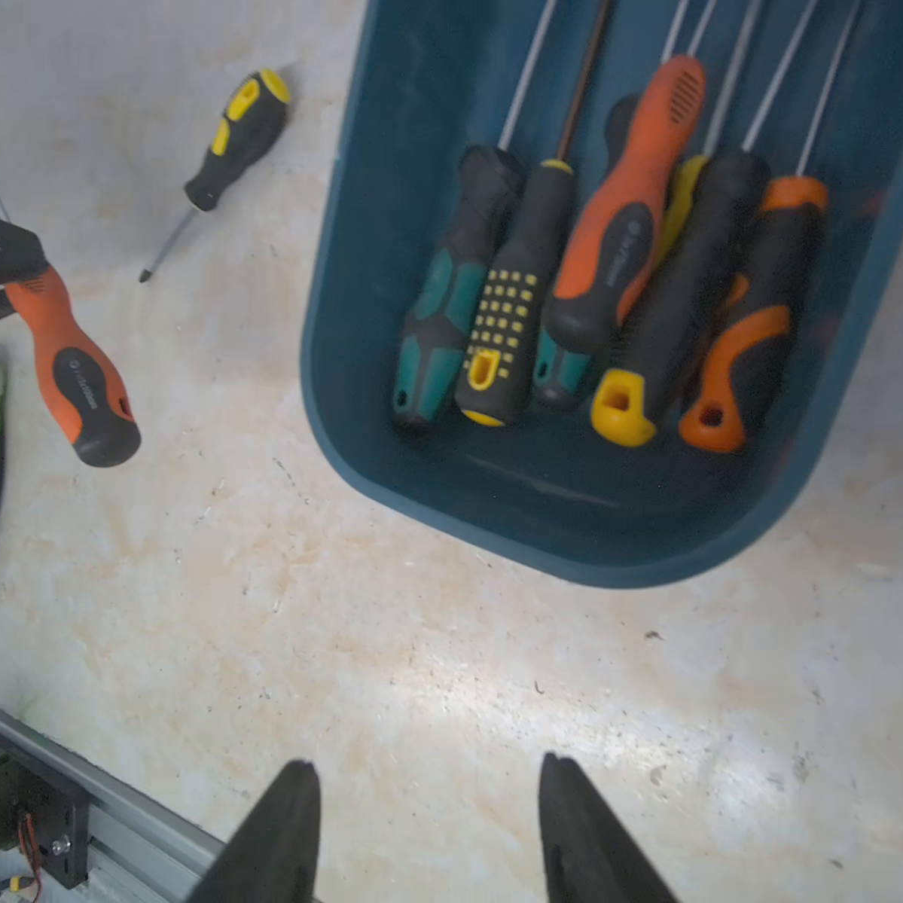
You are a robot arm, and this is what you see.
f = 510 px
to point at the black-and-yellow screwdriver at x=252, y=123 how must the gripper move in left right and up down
left by 9.6 cm, up by 12.4 cm
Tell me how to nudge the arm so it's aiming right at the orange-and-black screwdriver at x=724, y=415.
right by 9.0 cm, up by 3.3 cm
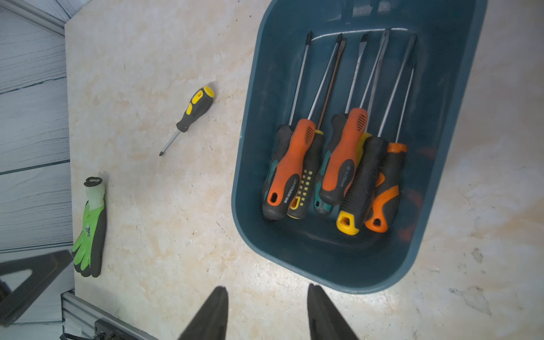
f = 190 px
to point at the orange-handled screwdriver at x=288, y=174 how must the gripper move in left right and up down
right by 1.8 cm, up by 0.7 cm
